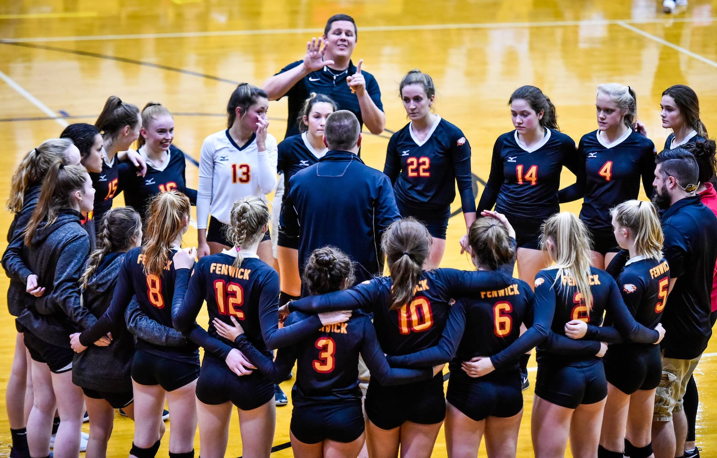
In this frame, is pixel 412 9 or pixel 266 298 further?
pixel 412 9

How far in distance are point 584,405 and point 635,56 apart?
22.6 meters

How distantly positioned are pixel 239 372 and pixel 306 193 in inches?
62.4

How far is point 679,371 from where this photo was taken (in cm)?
935

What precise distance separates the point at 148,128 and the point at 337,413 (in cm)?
416

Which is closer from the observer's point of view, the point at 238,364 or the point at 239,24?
the point at 238,364

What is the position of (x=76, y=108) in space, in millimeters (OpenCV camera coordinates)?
(-4384, -1872, 24297)

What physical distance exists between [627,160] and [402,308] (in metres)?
3.66

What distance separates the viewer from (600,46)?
31797 mm

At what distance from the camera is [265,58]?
29.9 m

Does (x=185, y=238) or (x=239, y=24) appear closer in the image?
(x=185, y=238)

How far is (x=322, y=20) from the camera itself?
3553 centimetres

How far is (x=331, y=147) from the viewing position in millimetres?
9336

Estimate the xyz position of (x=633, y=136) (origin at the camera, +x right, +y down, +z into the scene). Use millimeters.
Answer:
(1957, -659, 11133)

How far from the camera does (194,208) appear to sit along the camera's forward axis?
1927 centimetres

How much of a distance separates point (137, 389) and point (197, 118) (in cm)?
1550

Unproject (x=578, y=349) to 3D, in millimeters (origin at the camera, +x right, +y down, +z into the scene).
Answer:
(1152, 631, 8187)

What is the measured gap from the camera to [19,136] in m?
21.8

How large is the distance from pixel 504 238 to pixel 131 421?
395 cm

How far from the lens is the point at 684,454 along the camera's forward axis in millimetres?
9820

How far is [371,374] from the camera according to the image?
791 cm

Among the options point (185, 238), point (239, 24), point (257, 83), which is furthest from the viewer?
point (239, 24)

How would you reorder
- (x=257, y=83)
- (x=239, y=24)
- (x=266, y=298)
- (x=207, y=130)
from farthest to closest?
(x=239, y=24) > (x=257, y=83) > (x=207, y=130) > (x=266, y=298)
